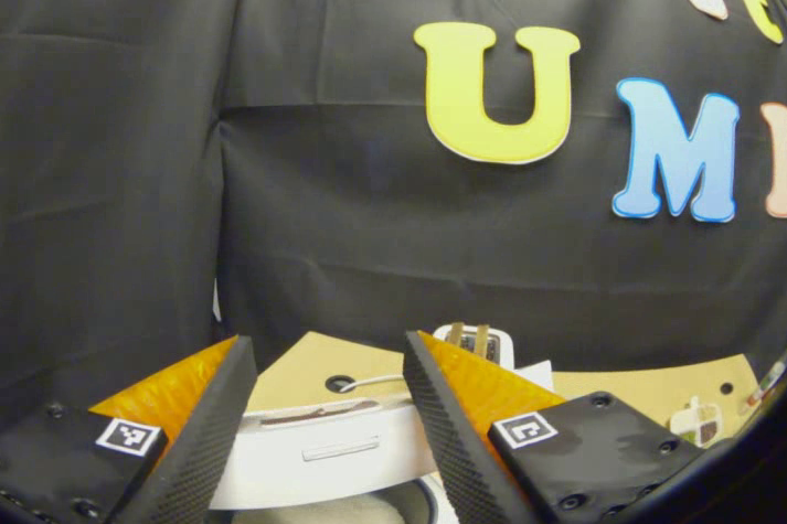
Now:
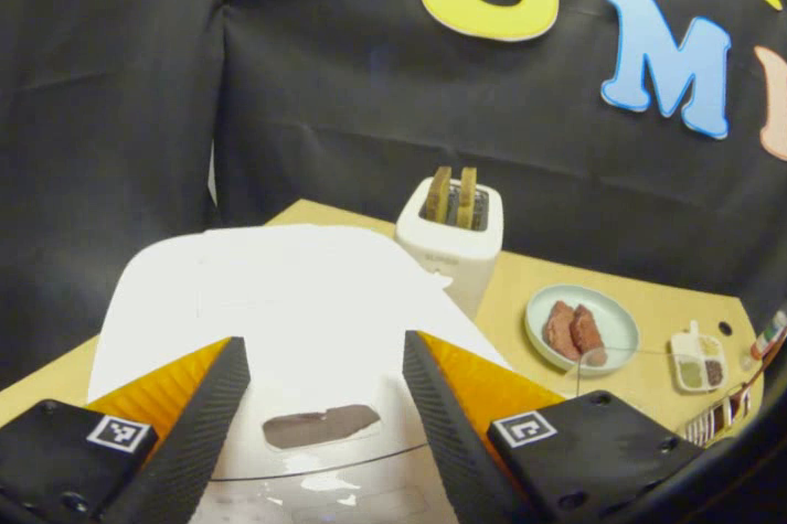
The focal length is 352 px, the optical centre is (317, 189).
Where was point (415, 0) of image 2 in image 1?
[422, 124]
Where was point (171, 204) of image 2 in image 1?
[176, 334]
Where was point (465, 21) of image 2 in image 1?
[475, 146]
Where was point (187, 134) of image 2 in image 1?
[189, 265]
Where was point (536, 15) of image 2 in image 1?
[548, 132]
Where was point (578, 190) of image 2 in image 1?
[590, 304]
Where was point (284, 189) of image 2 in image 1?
[292, 323]
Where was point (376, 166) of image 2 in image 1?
[385, 301]
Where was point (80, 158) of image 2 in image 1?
[80, 292]
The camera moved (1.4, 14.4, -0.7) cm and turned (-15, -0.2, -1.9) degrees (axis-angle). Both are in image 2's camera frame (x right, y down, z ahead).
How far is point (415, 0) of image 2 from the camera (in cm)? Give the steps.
In image 1: (422, 124)
Lens distortion: too large to triangulate
Depth ≈ 65.4 cm
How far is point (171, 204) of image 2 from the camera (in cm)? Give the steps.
In image 1: (176, 334)
Lens distortion: too large to triangulate
Depth ≈ 86.0 cm
